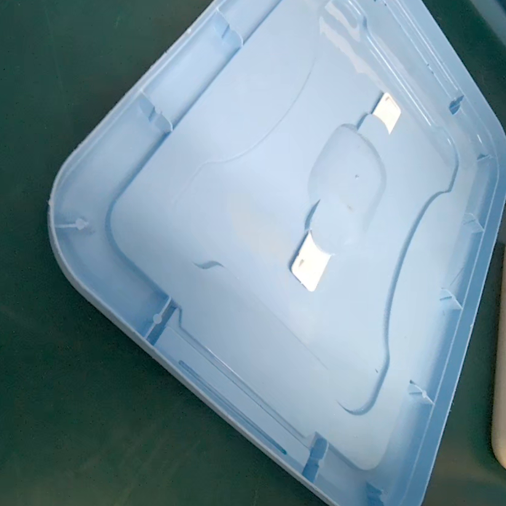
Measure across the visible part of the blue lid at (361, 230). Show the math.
True size ≈ 24.9 cm
Edges: (166, 53), (470, 329)
Size in the image = √((470 - 166)² + (329 - 53)²) = 411 px
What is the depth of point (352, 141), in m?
0.259
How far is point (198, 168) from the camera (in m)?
0.201
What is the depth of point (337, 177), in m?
0.247
